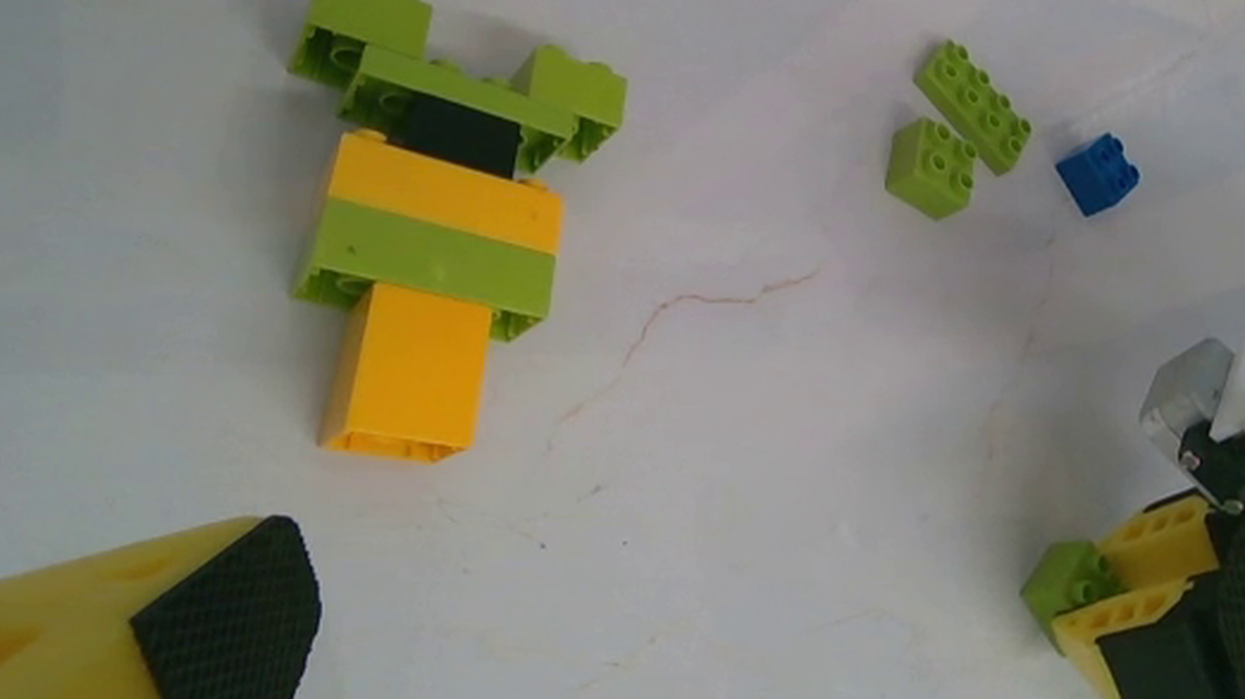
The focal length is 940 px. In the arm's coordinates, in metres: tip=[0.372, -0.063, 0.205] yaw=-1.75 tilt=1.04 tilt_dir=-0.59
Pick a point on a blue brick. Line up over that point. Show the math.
Blue brick: pixel (1098, 175)
Spot straight below the gripper: (346, 634)
Gap right in the image ≈ 0.312 m
Gap up in the image ≈ 0.214 m
Image right, in the arm's axes = (cos(yaw), sin(yaw)) = (cos(-1.75), sin(-1.75)) = (-0.178, -0.984)
Image up, in the arm's axes = (-sin(yaw), cos(yaw)) = (0.984, -0.178)
Move = gap right * image right + gap up * image up = 0.312 * (-0.178, -0.984) + 0.214 * (0.984, -0.178) = (0.155, -0.345) m
Target = tip + move = (0.372, -0.063) + (0.155, -0.345) = (0.527, -0.408) m
Distance to move = sqrt(0.155^2 + (-0.345)^2) = 0.378 m
Lined up before the move (within 0.02 m)? 0.378 >= 0.02, so no
